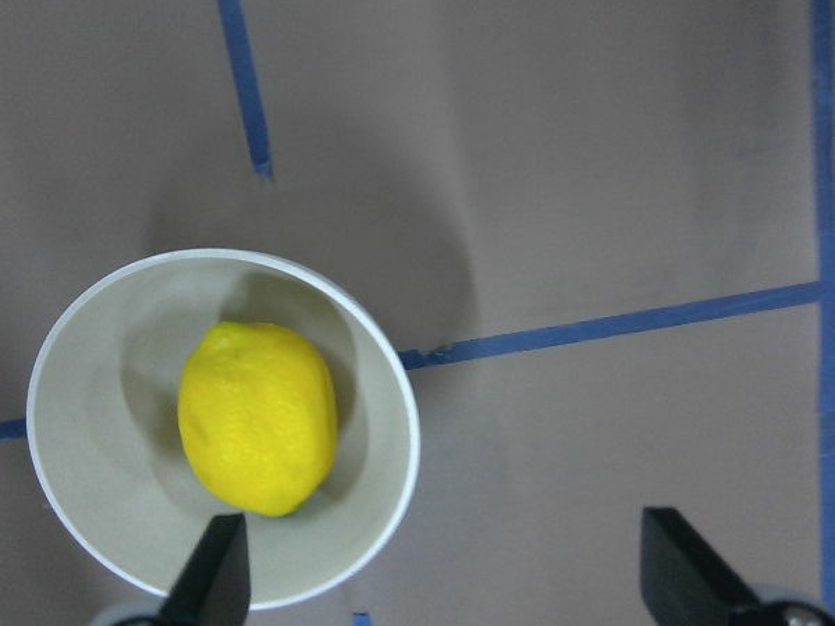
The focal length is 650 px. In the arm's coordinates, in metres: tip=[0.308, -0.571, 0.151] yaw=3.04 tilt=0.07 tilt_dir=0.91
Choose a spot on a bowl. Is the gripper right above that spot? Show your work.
Bowl: at (118, 483)
Spot straight below the gripper: (429, 358)
Offset right in the picture ~ -0.135 m
Offset up in the picture ~ -0.042 m
Picture right, in the arm's axes = (cos(yaw), sin(yaw)) = (cos(3.04), sin(3.04)) = (-0.995, 0.101)
Picture up, in the arm's axes = (-sin(yaw), cos(yaw)) = (-0.101, -0.995)
Move = offset right * picture right + offset up * picture up = -0.135 * (-0.995, 0.101) + (-0.042) * (-0.101, -0.995) = (0.139, 0.028) m
Goal = tip + move = (0.308, -0.571) + (0.139, 0.028) = (0.447, -0.543) m
Distance to move = sqrt(0.139**2 + 0.028**2) = 0.142 m
Lined up (within 0.02 m)? 0.142 >= 0.02, so no
